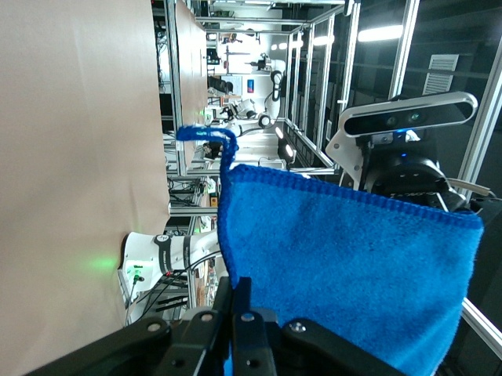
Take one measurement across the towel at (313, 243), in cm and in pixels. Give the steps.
True span ≈ 7.9 cm
Edge pixels: (287, 320), (333, 185)
Span in pixels = √((333 - 287)² + (320 - 185)²) = 143 px
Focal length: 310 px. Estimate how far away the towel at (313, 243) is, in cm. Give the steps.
Depth = focal length × true span / span in pixels = 310 × 7.9 / 143 = 17.1 cm
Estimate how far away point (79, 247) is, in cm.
68.5
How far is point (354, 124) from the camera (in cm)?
26.2
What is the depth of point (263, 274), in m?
0.166
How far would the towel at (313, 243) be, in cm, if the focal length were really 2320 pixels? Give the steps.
Depth = focal length × true span / span in pixels = 2320 × 7.9 / 143 = 128.2 cm
